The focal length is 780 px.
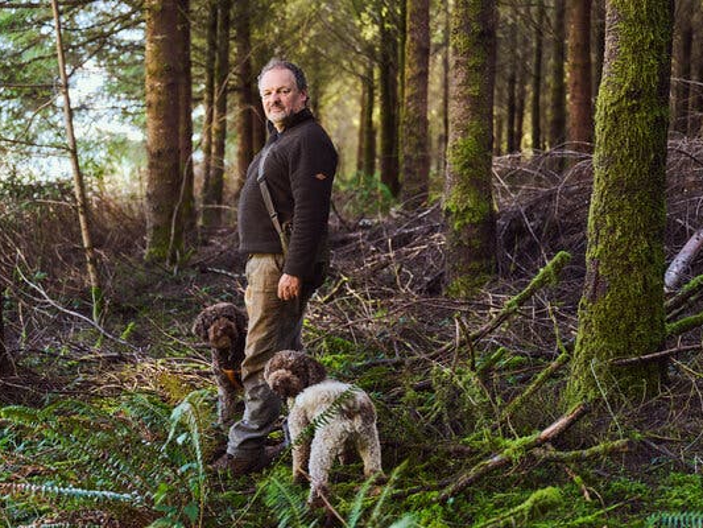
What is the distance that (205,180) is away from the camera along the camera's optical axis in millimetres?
15285

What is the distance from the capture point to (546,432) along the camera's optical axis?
3754mm

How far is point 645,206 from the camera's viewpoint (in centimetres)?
446

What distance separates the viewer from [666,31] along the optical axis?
4453 millimetres

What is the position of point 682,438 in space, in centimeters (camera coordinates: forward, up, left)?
(428, -95, -180)

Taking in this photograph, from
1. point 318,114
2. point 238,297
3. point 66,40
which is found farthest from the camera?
point 318,114

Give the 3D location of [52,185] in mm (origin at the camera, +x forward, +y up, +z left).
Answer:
(11318, 1134, 4326)

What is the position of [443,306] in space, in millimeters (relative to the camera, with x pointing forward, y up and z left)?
(6370, -348, -749)

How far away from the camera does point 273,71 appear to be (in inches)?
180

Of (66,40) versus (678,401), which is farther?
(66,40)

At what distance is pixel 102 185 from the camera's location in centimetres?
1237

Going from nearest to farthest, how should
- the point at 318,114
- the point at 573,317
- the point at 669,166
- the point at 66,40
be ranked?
1. the point at 573,317
2. the point at 669,166
3. the point at 66,40
4. the point at 318,114

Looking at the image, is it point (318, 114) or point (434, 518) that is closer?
point (434, 518)

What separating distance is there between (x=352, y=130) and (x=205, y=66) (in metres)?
31.9

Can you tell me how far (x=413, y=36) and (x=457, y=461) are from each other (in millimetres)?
9728

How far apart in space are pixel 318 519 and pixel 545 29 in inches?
626

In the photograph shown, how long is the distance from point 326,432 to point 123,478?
1033 millimetres

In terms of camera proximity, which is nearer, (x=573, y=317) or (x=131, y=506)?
(x=131, y=506)

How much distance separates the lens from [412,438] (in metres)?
4.63

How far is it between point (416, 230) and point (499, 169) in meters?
1.28

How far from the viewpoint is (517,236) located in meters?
8.51

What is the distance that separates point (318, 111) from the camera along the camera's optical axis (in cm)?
2737

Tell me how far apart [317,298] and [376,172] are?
72.3 feet
